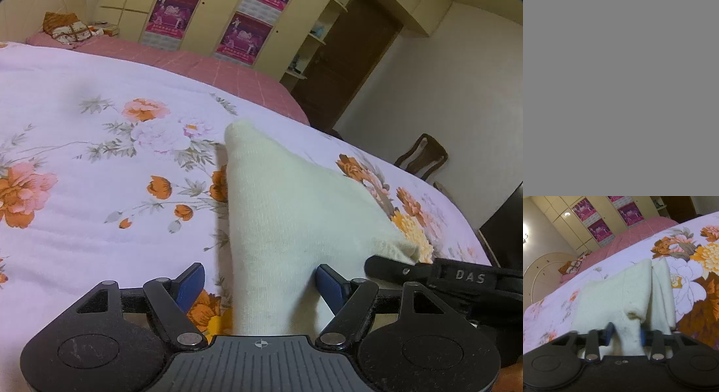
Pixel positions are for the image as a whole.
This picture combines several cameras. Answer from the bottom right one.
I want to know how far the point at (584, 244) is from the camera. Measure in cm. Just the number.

229.1

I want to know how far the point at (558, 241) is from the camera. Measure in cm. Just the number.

194.8

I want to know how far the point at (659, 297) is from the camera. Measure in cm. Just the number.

14.6

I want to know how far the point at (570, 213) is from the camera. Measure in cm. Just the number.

175.6

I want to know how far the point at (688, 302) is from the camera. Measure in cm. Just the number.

14.7

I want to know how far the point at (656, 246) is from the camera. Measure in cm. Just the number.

29.7

